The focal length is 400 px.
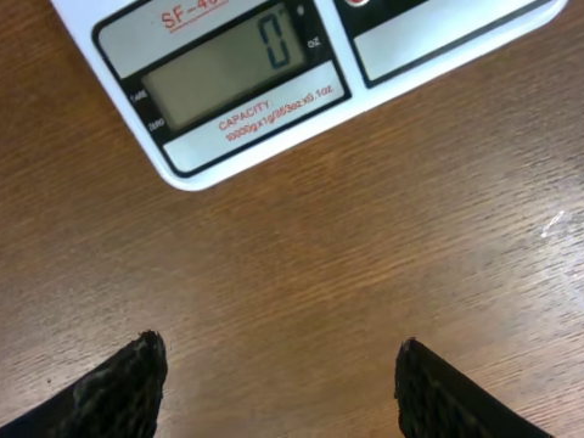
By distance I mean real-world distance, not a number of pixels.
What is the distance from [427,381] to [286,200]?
0.313 feet

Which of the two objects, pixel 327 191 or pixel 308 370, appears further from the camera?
pixel 308 370

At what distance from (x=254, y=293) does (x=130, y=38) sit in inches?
4.25

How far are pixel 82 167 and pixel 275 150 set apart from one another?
3.15 inches

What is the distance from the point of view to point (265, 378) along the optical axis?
0.185 m

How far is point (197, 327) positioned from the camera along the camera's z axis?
0.582ft

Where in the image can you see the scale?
[264, 73]

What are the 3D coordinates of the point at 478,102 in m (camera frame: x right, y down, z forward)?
(0.071, -0.044, 0.151)

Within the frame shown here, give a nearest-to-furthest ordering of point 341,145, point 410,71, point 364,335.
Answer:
point 410,71 < point 341,145 < point 364,335

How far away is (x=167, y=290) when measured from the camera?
0.564ft

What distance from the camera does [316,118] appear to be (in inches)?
5.41

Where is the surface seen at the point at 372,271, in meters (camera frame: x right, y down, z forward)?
(0.035, 0.023, 0.170)

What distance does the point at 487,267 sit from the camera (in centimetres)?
16.9

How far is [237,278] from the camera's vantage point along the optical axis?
17.1cm

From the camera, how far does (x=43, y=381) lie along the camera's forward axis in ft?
0.609

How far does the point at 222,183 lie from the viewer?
6.25 inches

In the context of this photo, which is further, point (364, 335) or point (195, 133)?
point (364, 335)

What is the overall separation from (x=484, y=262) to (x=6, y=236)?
0.669 ft
